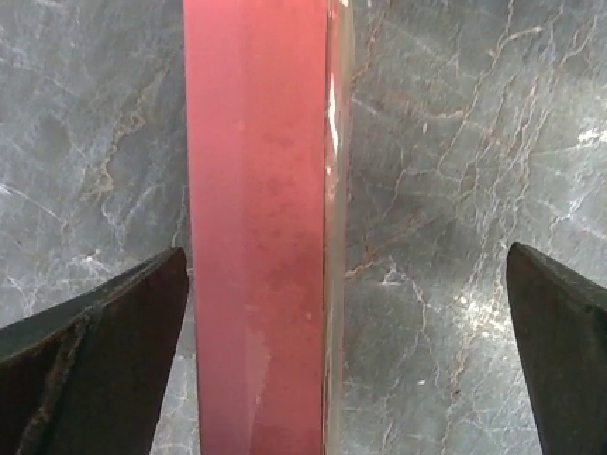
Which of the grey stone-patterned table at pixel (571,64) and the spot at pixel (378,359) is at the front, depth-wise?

the grey stone-patterned table at pixel (571,64)

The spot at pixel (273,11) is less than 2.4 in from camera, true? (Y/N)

N

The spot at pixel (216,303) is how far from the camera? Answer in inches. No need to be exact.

4 in

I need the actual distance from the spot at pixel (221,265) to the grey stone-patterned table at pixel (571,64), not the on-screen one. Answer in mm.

123 mm

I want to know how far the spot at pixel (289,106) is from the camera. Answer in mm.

90 mm

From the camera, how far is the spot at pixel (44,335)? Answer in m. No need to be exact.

0.09 m

